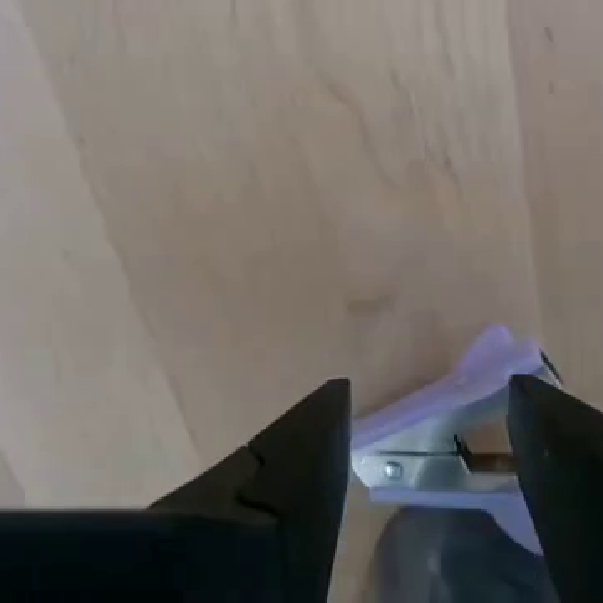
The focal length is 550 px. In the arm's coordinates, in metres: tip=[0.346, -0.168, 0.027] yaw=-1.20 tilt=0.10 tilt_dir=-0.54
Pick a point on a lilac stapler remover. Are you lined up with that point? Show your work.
Lilac stapler remover: pixel (449, 421)
Spot straight below the gripper: (409, 345)
Error right in the picture ≈ 0.007 m
Error up in the picture ≈ -0.010 m
Picture right, in the arm's axes = (cos(yaw), sin(yaw)) = (cos(-1.20), sin(-1.20)) = (0.362, -0.932)
Picture up, in the arm's axes = (-sin(yaw), cos(yaw)) = (0.932, 0.362)
Move = error right × picture right + error up × picture up = 0.007 × (0.362, -0.932) + (-0.010) × (0.932, 0.362) = (-0.007, -0.010) m
Target = tip + move = (0.346, -0.168) + (-0.007, -0.010) = (0.339, -0.178) m
Distance to move = √((-0.007)² + (-0.010)²) = 0.012 m
Lined up (within 0.02 m)? 0.012 < 0.02, so yes
